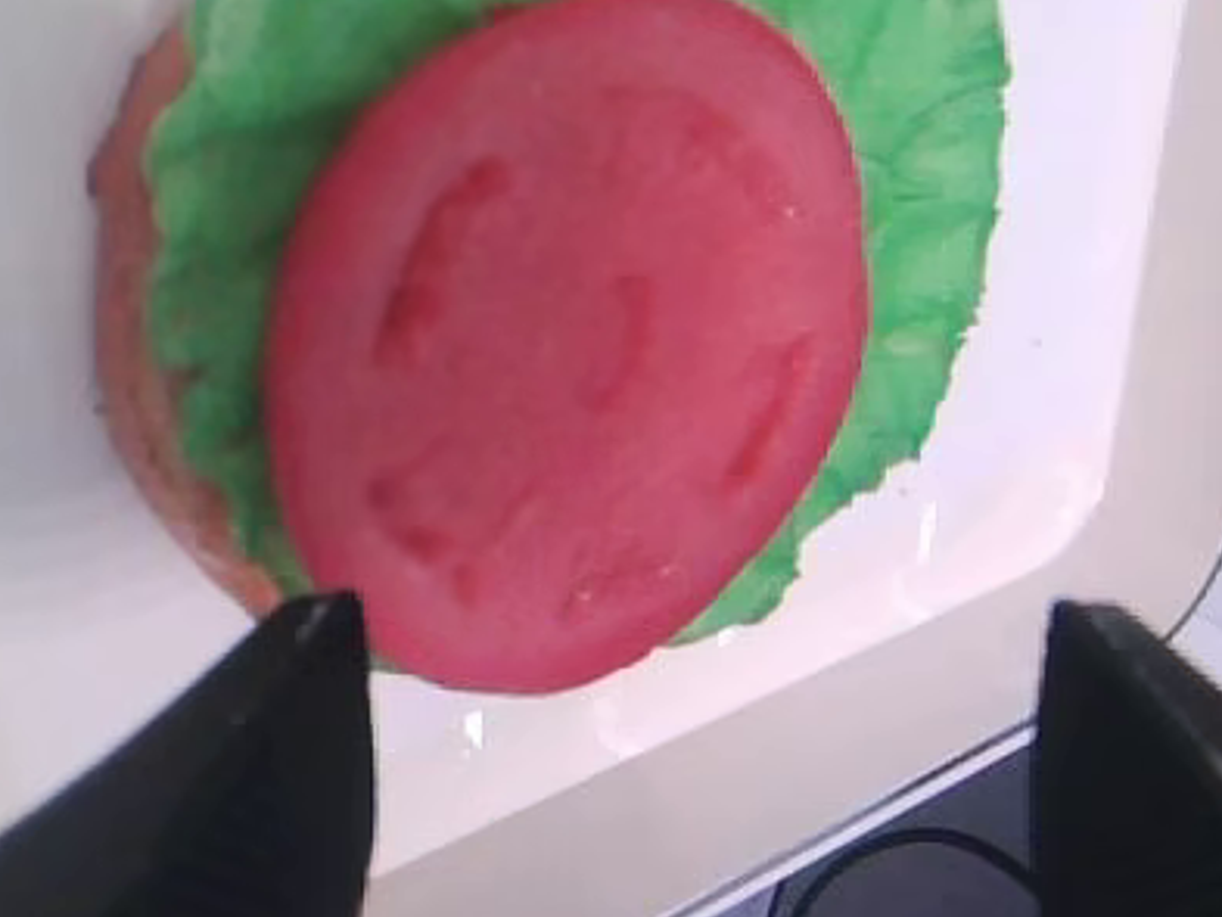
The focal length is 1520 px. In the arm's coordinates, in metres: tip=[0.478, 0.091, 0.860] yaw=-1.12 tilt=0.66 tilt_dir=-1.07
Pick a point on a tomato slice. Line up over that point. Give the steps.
Tomato slice: at (564, 337)
Where the gripper would land: (410, 454)
Gap right in the picture: about 0.019 m
Gap up in the picture: about 0.009 m
Picture right, in the arm's axes = (cos(yaw), sin(yaw)) = (cos(-1.12), sin(-1.12)) = (0.436, -0.900)
Picture up, in the arm's axes = (-sin(yaw), cos(yaw)) = (0.900, 0.436)
Move = gap right * picture right + gap up * picture up = 0.019 * (0.436, -0.900) + 0.009 * (0.900, 0.436) = (0.016, -0.013) m
Goal = tip + move = (0.478, 0.091) + (0.016, -0.013) = (0.494, 0.078) m
Length of the move = sqrt(0.016^2 + (-0.013)^2) = 0.021 m
Already lined up (within 0.02 m)? 0.021 >= 0.02, so no
